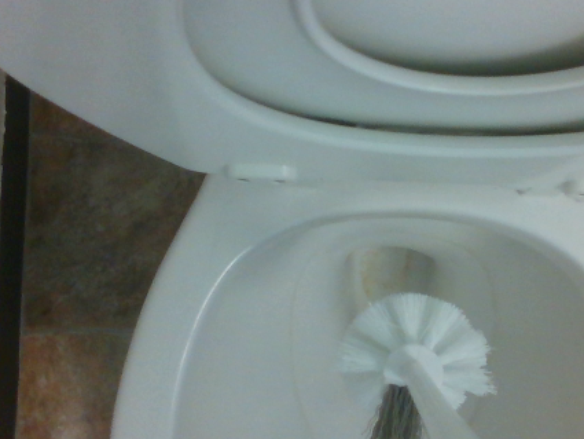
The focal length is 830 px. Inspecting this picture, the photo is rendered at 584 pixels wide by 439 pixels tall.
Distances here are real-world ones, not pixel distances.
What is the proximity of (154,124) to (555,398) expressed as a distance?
352 millimetres

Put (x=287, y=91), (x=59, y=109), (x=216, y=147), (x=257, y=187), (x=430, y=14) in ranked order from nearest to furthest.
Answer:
(x=430, y=14) < (x=287, y=91) < (x=216, y=147) < (x=257, y=187) < (x=59, y=109)

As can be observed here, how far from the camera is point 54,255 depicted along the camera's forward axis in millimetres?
835

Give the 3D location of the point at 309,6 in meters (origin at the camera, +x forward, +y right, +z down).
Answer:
(0.279, 0.006, -0.071)

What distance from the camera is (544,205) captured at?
0.483 meters

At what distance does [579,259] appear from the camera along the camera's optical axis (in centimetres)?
49.0

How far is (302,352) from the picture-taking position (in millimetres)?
656

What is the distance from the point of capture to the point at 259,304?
0.594 metres

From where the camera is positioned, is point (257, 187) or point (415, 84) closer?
point (415, 84)

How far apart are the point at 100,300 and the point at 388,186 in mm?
443

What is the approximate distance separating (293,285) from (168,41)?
36.2cm

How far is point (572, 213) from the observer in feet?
1.585

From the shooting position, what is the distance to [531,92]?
13.16 inches

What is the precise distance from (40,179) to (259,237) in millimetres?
414

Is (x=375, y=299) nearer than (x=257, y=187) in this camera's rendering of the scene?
No

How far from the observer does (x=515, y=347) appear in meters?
0.618

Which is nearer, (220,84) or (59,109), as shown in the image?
(220,84)

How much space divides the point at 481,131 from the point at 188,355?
8.56 inches

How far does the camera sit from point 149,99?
34.7 cm

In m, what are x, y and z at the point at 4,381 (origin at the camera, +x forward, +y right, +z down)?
(0.799, -0.269, 0.153)

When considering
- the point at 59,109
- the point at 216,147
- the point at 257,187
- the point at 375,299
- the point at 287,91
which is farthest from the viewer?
the point at 59,109

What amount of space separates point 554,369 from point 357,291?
19.0 centimetres

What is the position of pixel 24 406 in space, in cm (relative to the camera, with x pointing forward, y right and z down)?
(84.0, -26.5, 18.5)
